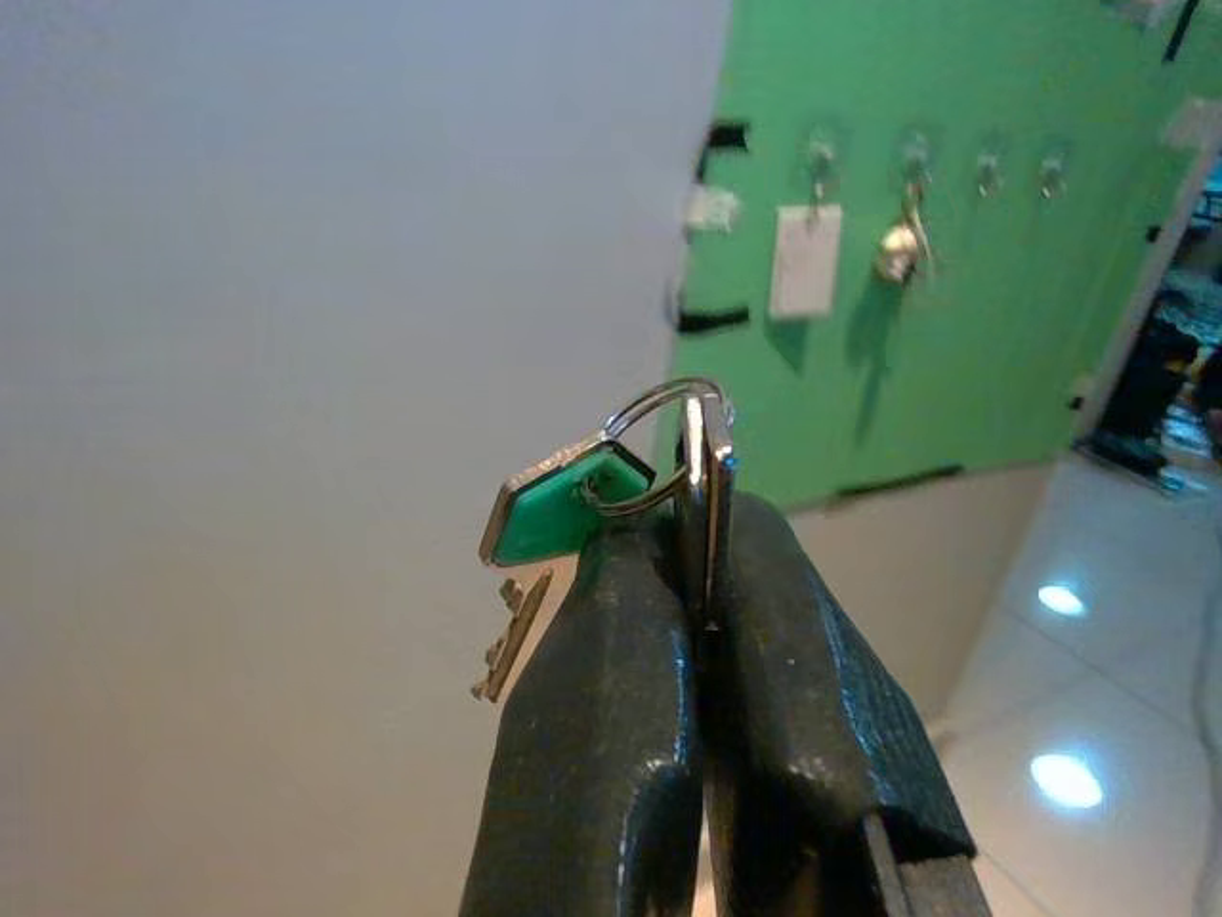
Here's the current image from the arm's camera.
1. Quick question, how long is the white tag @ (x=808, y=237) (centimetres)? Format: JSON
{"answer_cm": 7.4}
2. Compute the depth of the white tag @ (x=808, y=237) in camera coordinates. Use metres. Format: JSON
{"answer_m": 0.519}
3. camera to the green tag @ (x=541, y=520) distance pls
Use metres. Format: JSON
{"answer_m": 0.097}
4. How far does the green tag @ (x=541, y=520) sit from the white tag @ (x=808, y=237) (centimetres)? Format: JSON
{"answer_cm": 47.0}
